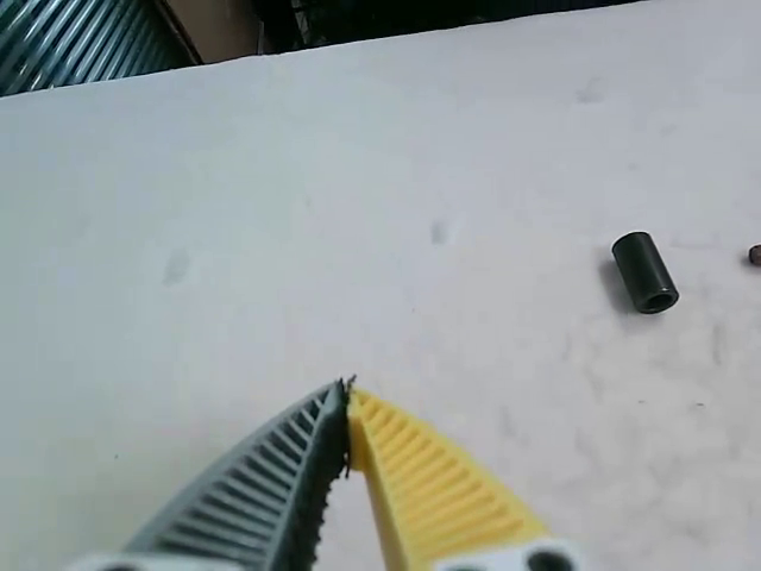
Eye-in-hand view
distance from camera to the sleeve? Estimated at 0.233 meters.
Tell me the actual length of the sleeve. About 0.038 meters.
